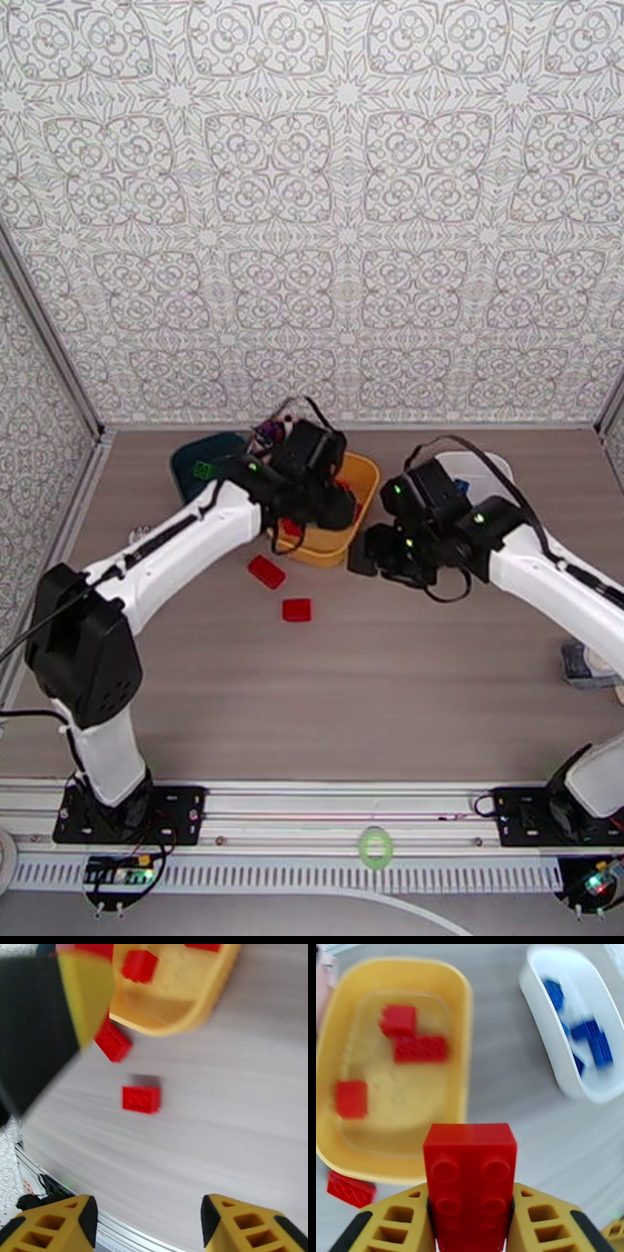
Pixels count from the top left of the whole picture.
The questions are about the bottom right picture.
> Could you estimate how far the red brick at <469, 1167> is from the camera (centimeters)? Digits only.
6.5
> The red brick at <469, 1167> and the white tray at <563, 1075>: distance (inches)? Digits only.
9.7
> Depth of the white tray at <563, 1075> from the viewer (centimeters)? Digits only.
26.8
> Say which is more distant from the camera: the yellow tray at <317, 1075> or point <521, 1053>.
point <521, 1053>
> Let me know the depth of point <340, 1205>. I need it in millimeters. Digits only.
218
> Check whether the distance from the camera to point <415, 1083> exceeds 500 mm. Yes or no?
No
